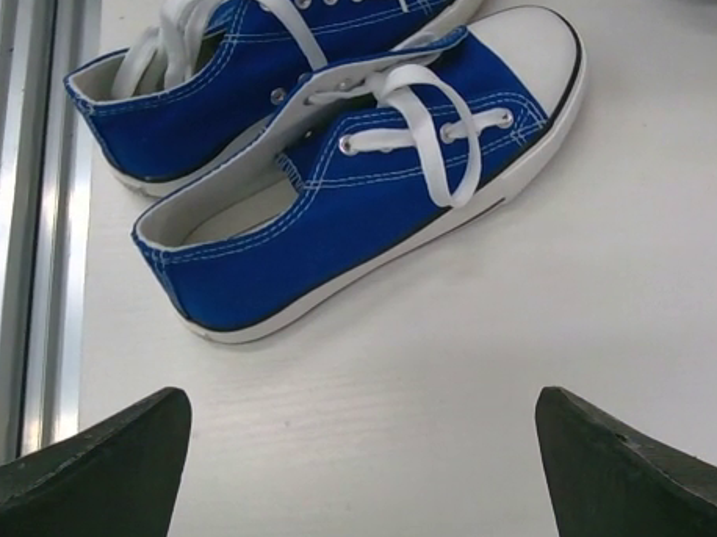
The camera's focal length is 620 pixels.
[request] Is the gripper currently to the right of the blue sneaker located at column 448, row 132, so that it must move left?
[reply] no
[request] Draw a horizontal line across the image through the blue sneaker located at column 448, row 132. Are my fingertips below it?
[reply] yes
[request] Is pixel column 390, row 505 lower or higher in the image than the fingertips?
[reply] lower
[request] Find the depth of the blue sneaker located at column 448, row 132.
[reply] approximately 283 mm
